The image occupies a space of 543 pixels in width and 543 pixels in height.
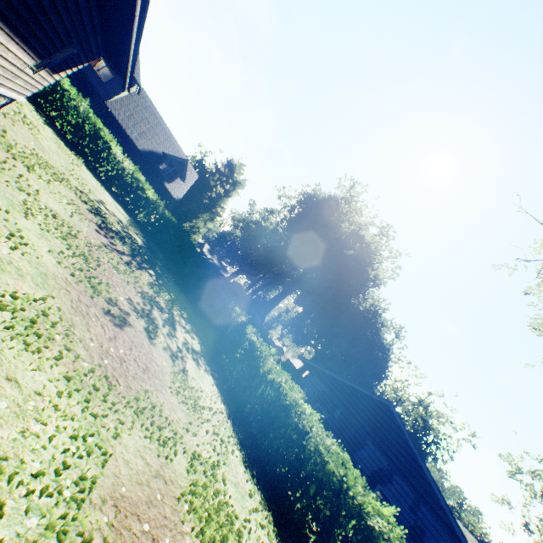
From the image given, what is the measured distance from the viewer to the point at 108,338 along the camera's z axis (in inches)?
230

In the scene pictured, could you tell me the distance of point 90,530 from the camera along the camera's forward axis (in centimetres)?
284

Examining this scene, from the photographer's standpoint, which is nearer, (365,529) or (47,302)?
(47,302)

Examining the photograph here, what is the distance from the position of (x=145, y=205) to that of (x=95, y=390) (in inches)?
735

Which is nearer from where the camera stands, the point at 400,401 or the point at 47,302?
the point at 47,302

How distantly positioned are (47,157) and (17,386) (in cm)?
1189

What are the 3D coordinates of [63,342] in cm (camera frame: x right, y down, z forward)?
(-354, 120, 462)

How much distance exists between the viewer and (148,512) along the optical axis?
3.63 metres

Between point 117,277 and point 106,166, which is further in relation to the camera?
point 106,166

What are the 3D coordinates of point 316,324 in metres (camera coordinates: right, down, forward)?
(9.58, 11.19, 57.28)

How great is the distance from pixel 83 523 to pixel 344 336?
5209 cm

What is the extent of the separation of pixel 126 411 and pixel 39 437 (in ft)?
5.54

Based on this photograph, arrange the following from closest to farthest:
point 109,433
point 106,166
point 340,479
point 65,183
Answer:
point 109,433 → point 340,479 → point 65,183 → point 106,166

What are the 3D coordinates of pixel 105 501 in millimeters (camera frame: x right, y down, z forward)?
(-1950, 2708, 3191)

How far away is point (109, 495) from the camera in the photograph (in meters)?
3.30

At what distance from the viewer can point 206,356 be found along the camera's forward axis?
11.8 m

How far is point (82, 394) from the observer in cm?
424

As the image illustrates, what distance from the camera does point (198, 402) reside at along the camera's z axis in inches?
297

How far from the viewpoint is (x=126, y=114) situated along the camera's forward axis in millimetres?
26375

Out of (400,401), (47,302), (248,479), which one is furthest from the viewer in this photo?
(400,401)

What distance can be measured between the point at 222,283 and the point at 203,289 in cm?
409

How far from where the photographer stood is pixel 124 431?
171 inches

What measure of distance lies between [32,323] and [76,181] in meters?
11.3
